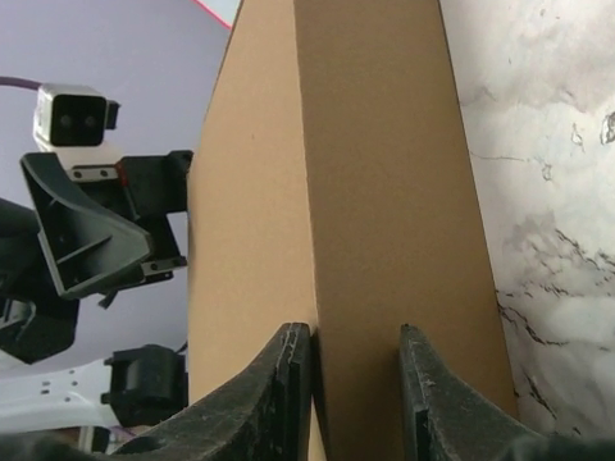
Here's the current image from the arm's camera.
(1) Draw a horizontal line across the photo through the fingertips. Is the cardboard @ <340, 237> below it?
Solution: No.
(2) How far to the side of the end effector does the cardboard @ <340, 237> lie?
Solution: Roughly 0.2 inches to the left for the cardboard @ <340, 237>.
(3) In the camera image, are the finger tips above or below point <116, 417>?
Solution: The finger tips appear above point <116, 417> in the camera image.
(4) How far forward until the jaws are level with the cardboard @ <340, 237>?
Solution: Looks like 0.9 inches.
